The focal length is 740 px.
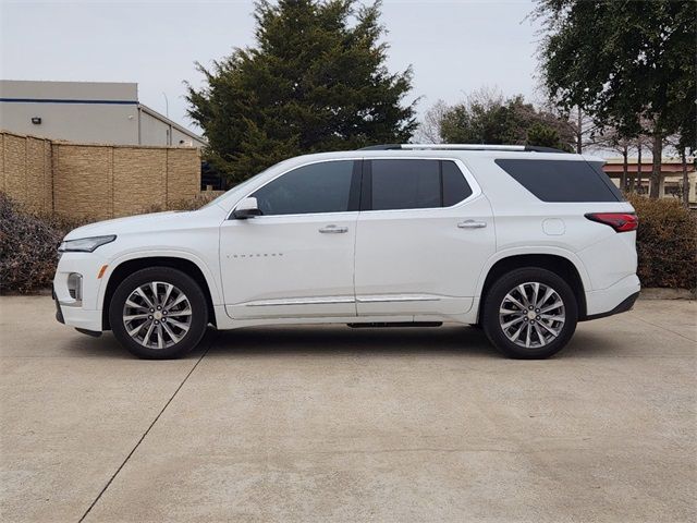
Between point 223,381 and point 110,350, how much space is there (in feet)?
5.49

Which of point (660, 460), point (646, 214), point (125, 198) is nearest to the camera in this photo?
point (660, 460)

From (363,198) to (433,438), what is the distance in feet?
8.79

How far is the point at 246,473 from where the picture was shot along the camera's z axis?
4.02 meters

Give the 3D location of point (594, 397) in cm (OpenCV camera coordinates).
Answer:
(184, 101, 551)

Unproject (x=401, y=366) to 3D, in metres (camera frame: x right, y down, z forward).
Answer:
(0.46, 0.91, 6.39)

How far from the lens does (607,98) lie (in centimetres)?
1967

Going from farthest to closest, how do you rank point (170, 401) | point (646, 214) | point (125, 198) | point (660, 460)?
point (125, 198), point (646, 214), point (170, 401), point (660, 460)

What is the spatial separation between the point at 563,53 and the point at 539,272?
45.8ft

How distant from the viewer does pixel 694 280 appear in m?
10.4

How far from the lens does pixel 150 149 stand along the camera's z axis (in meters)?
18.4

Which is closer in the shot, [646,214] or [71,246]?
[71,246]

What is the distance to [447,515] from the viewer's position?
3543 millimetres

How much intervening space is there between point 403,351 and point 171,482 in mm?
3474

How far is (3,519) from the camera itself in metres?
3.49

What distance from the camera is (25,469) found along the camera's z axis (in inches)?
160

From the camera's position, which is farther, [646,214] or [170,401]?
[646,214]

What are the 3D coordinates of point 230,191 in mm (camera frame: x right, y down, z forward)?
(-1115, -663, 6941)

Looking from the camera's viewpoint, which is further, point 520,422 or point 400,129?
point 400,129

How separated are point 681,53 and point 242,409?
14919 millimetres

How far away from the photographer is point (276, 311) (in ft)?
21.2

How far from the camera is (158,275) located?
6.37 m

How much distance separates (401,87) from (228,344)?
2333 cm
